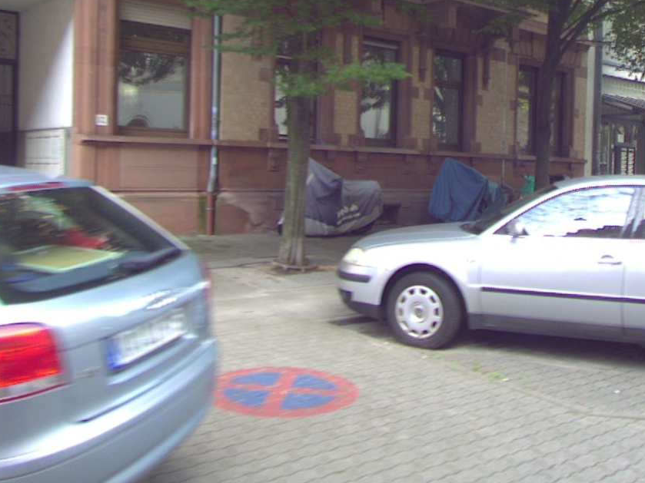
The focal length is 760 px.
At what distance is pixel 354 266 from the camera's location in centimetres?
652

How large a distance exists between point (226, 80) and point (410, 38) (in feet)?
14.4

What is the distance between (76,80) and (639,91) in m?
16.1

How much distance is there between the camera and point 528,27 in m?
17.2

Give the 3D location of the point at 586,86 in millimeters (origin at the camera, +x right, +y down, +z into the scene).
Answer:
(6801, -3814, 19026)

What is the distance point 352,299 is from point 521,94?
12.7 meters

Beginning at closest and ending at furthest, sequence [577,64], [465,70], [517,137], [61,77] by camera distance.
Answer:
[61,77], [465,70], [517,137], [577,64]

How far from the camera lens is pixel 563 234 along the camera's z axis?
587cm

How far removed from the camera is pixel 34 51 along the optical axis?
517 inches

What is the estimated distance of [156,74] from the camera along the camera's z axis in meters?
17.6

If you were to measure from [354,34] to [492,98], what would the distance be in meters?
4.15

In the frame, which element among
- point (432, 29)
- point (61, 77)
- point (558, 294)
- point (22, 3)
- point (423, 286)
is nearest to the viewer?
point (558, 294)

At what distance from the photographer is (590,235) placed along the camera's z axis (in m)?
5.77

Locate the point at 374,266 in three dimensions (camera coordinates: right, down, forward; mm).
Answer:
(443, 196, 6388)

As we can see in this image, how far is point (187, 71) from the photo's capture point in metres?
12.6

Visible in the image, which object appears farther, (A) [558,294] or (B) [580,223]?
(B) [580,223]

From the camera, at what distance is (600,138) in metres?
19.4

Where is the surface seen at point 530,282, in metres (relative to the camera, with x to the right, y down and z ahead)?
(1.64, 0.31, 5.94)

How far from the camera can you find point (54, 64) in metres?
12.4

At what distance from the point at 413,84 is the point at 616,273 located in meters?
10.00

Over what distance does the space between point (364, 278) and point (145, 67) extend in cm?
1251

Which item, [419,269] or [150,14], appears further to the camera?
[150,14]
